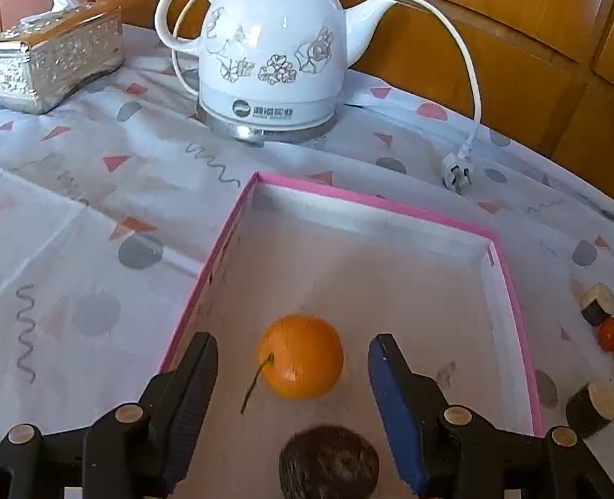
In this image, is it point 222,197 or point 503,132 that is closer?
point 222,197

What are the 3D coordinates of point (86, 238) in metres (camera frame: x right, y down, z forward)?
(-0.152, -0.007, 0.227)

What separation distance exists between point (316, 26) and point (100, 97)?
10.55 inches

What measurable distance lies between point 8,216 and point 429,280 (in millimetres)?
323

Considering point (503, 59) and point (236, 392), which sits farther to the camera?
point (503, 59)

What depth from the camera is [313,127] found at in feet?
1.191

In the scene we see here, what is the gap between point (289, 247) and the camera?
251mm

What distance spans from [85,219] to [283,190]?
5.79 inches

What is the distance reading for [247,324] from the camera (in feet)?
0.670

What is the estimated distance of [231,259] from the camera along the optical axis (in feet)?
0.761

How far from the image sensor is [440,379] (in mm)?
199

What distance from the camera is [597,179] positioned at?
406 mm

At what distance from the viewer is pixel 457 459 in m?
0.066

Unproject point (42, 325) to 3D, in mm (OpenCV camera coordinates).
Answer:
(-154, 46, 177)

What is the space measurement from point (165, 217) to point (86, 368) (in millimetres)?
123

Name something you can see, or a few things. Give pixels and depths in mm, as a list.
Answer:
- white kettle (273, 59): 293 mm

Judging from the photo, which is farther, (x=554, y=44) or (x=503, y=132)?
(x=503, y=132)

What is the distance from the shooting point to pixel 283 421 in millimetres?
169
